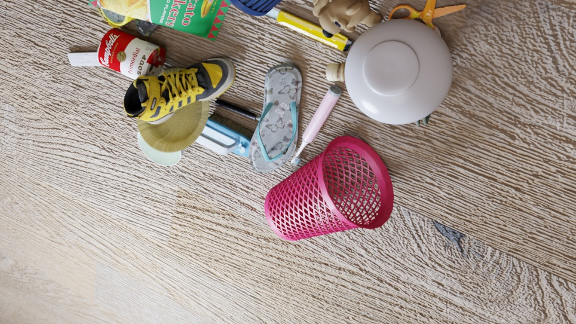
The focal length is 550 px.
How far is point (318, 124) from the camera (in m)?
1.102
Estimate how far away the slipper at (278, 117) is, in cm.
111.2
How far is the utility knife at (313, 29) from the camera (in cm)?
100.3
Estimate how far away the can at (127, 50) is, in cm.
116.3
